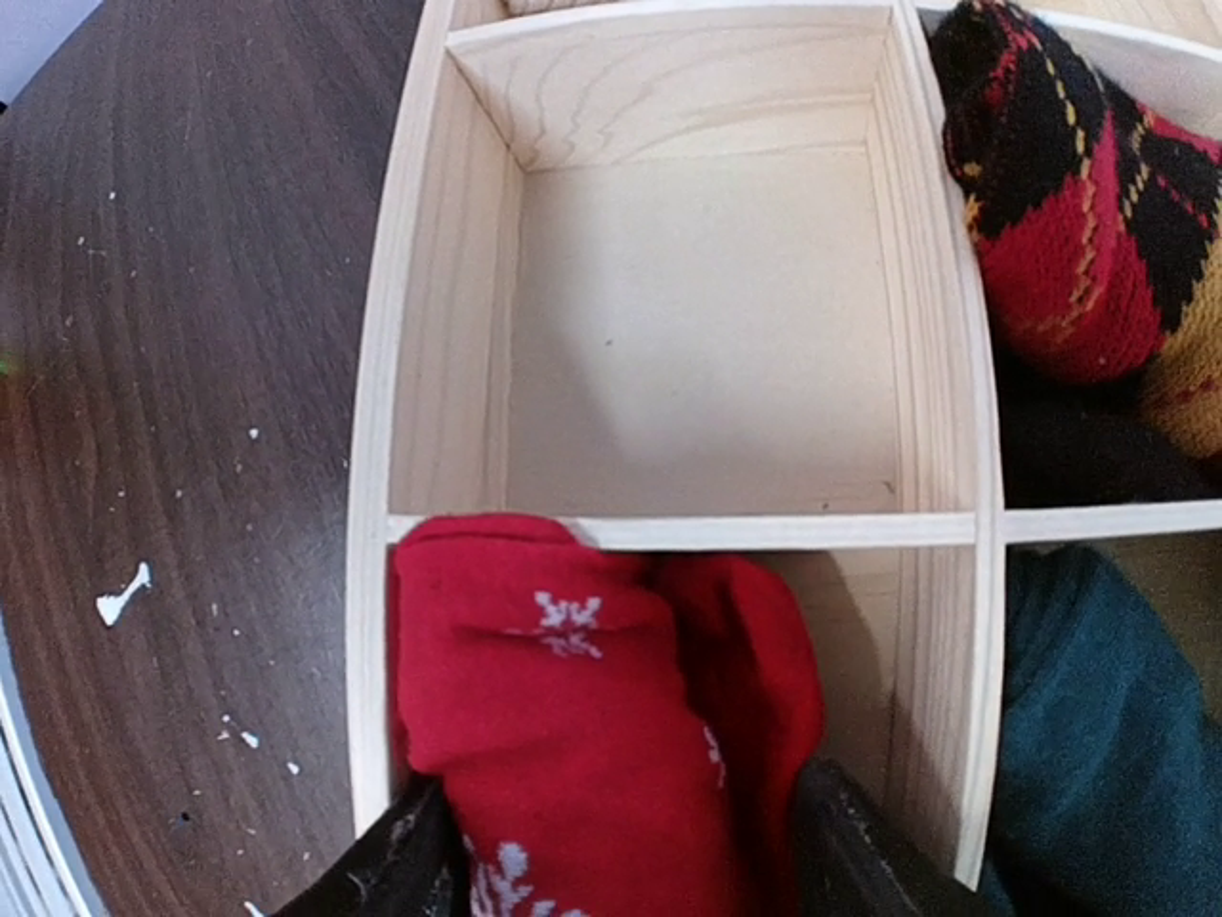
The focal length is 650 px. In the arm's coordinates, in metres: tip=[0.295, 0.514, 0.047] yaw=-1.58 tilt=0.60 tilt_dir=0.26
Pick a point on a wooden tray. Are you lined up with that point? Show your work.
Wooden tray: at (676, 314)
Where the gripper would land if lowered straight down: (629, 803)
Offset right in the image ~ 0.007 m
Offset up in the image ~ 0.089 m
Image right, in the arm's axes = (cos(yaw), sin(yaw)) = (cos(-1.58), sin(-1.58)) = (-0.009, -1.000)
Image up, in the arm's axes = (-sin(yaw), cos(yaw)) = (1.000, -0.009)
Move = offset right * image right + offset up * image up = 0.007 * (-0.009, -1.000) + 0.089 * (1.000, -0.009) = (0.089, -0.008) m
Target = tip + move = (0.295, 0.514) + (0.089, -0.008) = (0.384, 0.506) m
Distance to move = sqrt(0.089**2 + (-0.008)**2) = 0.089 m
Lined up (within 0.02 m)? 0.089 >= 0.02, so no
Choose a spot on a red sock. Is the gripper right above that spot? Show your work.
Red sock: at (541, 686)
Where the gripper would land if lowered straight down: (629, 803)
Offset right in the image ~ -0.007 m
Offset up in the image ~ 0.023 m
Image right, in the arm's axes = (cos(yaw), sin(yaw)) = (cos(-1.58), sin(-1.58)) = (-0.009, -1.000)
Image up, in the arm's axes = (-sin(yaw), cos(yaw)) = (1.000, -0.009)
Move = offset right * image right + offset up * image up = -0.007 * (-0.009, -1.000) + 0.023 * (1.000, -0.009) = (0.023, 0.007) m
Target = tip + move = (0.295, 0.514) + (0.023, 0.007) = (0.318, 0.521) m
Distance to move = sqrt(0.023**2 + 0.007**2) = 0.024 m
Lined up (within 0.02 m)? 0.024 >= 0.02, so no
